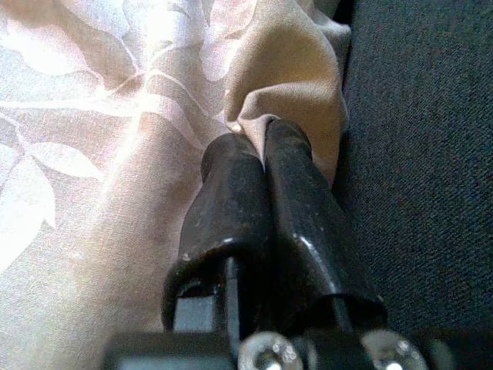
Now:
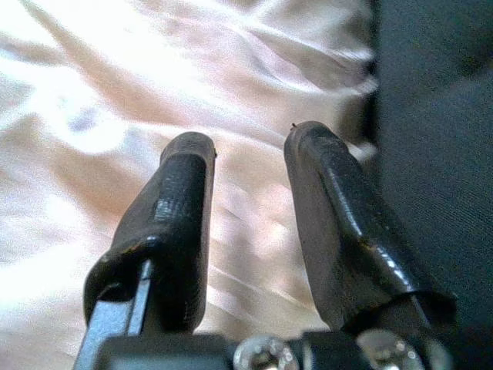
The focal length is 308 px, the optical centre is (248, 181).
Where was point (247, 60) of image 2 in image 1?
out of view
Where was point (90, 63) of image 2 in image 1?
out of view
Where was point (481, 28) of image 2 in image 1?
out of view
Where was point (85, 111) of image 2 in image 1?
out of view
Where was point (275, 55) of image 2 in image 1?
out of view
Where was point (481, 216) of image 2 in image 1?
[487, 122]
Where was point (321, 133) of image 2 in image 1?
on the gripper
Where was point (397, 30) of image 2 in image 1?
out of view
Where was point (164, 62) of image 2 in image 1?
out of view
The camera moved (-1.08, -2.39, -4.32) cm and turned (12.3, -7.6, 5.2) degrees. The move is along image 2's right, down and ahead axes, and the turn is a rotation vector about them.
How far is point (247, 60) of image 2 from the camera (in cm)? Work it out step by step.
In image 1: out of view, so can't triangulate
Depth by eye: about 24.3 cm
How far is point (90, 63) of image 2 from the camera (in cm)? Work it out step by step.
In image 1: out of view, so can't triangulate
Depth by eye: about 21.1 cm
